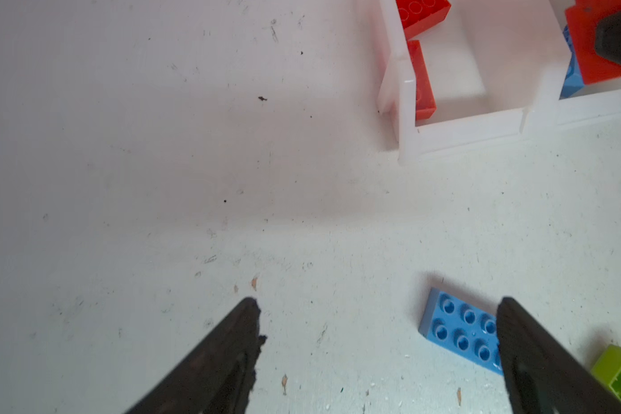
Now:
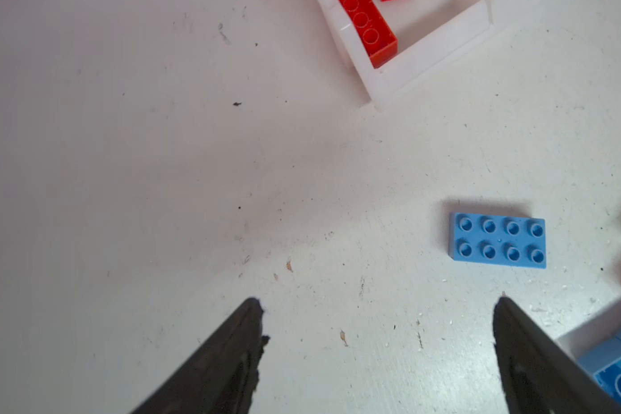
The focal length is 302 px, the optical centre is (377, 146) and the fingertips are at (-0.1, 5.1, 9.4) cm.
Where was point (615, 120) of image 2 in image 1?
[594, 257]
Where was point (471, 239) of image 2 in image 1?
[448, 324]
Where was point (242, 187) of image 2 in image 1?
[235, 181]
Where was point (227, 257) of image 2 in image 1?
[190, 249]
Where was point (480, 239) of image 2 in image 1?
[456, 326]
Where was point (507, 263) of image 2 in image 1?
[474, 360]
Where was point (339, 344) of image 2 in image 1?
[277, 389]
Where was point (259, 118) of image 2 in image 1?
[279, 122]
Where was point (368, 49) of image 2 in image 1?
[415, 107]
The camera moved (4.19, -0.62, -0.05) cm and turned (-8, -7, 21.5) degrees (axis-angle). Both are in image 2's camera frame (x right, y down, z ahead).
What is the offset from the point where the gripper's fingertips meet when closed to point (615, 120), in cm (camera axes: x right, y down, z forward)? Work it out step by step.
In image 1: (594, 257)
Lens distortion: small
Without the rotation = (594, 257) rotated by (8, 7, -21.5) degrees = (670, 121)
Disparity in x = 670 - 615 = 55 px
Pixels from centre = 670 - 377 = 293 px
Depth = (focal length * move right - pixels from centre * move ahead) / disparity = (302 * 4.19 - 293 * (-0.05)) / 55 = (1265.38 - (-14.65)) / 55 = 1280.03 / 55 = 23.3 cm
Right of the camera: about 18.5 cm
Down from the camera: about -1.8 cm
Offset = (right, down, depth) - fingertips = (18.5, -1.8, 23.3) - (-0.1, 5.1, 9.4) = (18.6, -6.9, 13.9) cm
Is that point where the fingertips would close? no
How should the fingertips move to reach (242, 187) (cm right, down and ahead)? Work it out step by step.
In image 1: (235, 181)
Lens distortion: small
Without the rotation = (235, 181) rotated by (8, 7, -21.5) degrees = (292, 179)
Disparity in x = 292 - 242 = 50 px
Pixels from centre = 292 - 377 = -85 px
Depth = (focal length * move right - pixels from centre * move ahead) / disparity = (302 * 4.19 - (-85) * (-0.05)) / 50 = (1265.38 - 4.25) / 50 = 1261.13 / 50 = 25.2 cm
Right of the camera: about -11.3 cm
Down from the camera: about 3.2 cm
Offset = (right, down, depth) - fingertips = (-11.3, 3.2, 25.2) - (-0.1, 5.1, 9.4) = (-11.2, -1.9, 15.8) cm
Is that point where the fingertips would close? no
